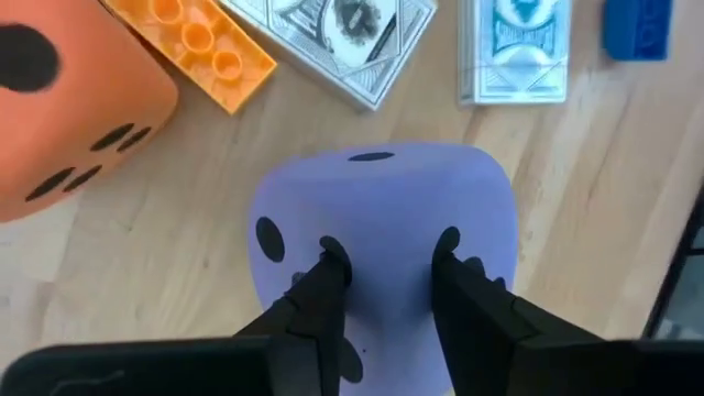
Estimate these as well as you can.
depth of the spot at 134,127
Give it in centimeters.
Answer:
12.9 cm
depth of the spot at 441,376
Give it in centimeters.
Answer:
10.7 cm
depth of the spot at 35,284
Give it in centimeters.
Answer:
16.8 cm
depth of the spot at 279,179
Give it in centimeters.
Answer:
11.2 cm
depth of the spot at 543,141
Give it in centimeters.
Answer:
24.1 cm
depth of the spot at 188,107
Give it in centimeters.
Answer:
17.5 cm
